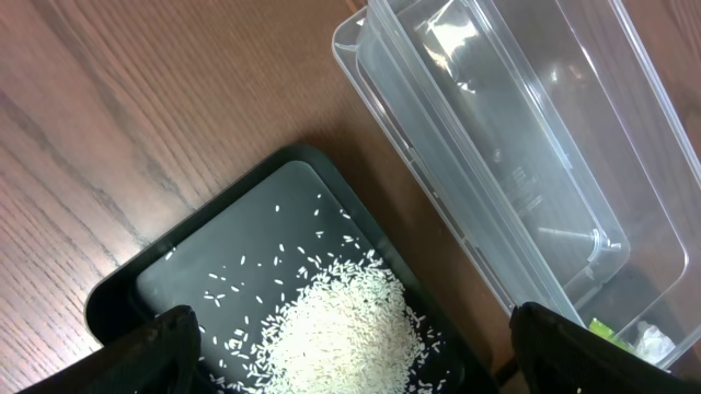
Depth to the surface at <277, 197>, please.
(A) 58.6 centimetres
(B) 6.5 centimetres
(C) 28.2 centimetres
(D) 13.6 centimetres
(C)
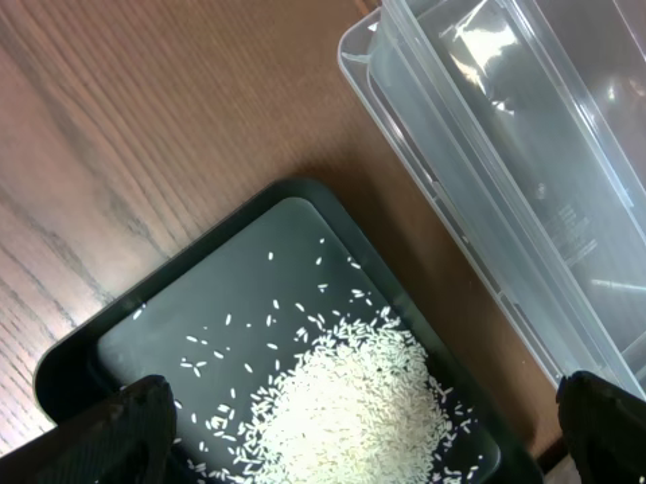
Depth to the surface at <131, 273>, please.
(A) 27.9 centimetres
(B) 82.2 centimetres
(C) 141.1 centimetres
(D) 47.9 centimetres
(A)
